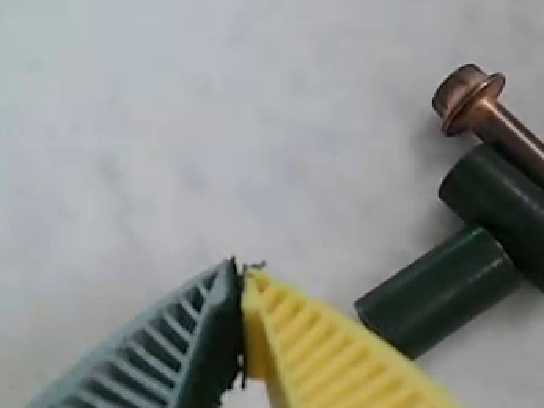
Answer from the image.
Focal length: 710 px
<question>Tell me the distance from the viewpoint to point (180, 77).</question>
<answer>8.7 inches from the camera.</answer>
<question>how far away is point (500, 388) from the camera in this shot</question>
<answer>The camera is 6.7 inches from point (500, 388).</answer>
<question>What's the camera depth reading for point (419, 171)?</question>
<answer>Approximately 7.7 inches.</answer>
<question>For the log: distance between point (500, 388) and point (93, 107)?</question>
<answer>That's roughly 5.6 inches.</answer>
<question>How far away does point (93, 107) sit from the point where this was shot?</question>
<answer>Somewhere near 8.8 inches.</answer>
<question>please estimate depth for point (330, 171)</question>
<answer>Depth: 8.0 inches.</answer>
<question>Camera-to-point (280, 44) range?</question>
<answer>Maybe 8.7 inches.</answer>
